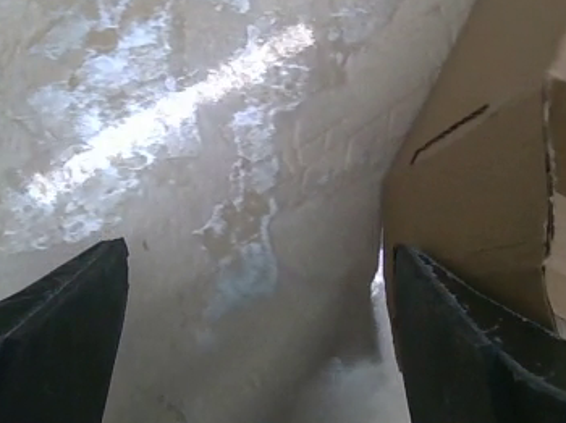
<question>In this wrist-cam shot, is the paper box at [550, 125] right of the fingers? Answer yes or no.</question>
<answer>Yes</answer>
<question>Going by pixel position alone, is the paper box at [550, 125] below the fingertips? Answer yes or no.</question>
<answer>No</answer>
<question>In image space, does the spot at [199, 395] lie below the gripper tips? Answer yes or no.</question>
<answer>Yes</answer>
